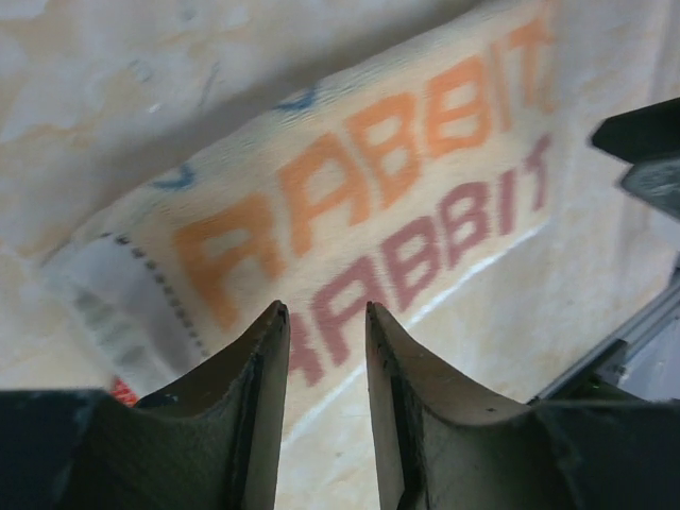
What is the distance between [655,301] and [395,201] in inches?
21.62

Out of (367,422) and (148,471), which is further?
(367,422)

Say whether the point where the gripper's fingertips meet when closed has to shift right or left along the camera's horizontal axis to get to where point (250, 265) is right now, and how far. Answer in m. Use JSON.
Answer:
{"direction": "left", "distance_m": 0.028}

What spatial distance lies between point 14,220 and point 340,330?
5.00 inches

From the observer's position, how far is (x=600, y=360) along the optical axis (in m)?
0.495

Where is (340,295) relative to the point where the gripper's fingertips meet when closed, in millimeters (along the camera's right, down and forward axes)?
(5, -2, 47)

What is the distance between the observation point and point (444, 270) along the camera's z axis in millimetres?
238

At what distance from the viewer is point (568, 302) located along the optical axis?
1.329ft

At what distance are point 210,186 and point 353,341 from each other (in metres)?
0.099

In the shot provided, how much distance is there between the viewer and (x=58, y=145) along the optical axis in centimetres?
12.8

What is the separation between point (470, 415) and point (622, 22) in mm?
352

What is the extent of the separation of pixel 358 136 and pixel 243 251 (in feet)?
0.200

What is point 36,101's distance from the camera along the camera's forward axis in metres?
0.122

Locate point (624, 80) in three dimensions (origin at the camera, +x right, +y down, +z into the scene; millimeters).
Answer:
(210, -129, 342)

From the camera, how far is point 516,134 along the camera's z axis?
235mm

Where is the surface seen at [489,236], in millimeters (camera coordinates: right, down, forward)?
(82, -10, 254)

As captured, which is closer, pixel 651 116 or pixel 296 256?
pixel 296 256

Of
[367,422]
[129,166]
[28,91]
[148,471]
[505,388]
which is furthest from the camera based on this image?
[505,388]

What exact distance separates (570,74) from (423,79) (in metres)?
0.161

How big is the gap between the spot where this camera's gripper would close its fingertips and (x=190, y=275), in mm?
48

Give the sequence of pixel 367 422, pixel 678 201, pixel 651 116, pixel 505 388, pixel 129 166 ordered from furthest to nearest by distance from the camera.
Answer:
pixel 505 388 → pixel 367 422 → pixel 651 116 → pixel 678 201 → pixel 129 166

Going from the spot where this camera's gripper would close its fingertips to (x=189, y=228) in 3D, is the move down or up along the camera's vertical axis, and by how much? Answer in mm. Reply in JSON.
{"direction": "up", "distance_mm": 28}

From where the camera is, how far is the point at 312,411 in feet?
0.683

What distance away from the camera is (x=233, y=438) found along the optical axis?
0.061m

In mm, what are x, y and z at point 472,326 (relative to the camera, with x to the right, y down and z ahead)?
(89, 48, 310)

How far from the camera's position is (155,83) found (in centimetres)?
13.9
